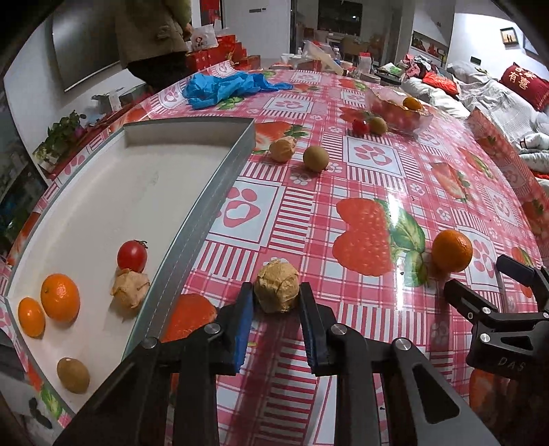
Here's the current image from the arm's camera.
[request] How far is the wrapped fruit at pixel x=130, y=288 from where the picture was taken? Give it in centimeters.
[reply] I'd estimate 10 centimeters.
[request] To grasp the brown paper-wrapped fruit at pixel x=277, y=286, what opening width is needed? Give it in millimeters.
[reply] About 24 millimeters.
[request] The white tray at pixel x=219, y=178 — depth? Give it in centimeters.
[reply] It's about 15 centimeters away.
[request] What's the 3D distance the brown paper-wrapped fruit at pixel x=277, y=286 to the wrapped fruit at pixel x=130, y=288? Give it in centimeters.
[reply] Just about 9 centimeters.
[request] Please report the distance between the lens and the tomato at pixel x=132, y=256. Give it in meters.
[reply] Approximately 0.12 meters.
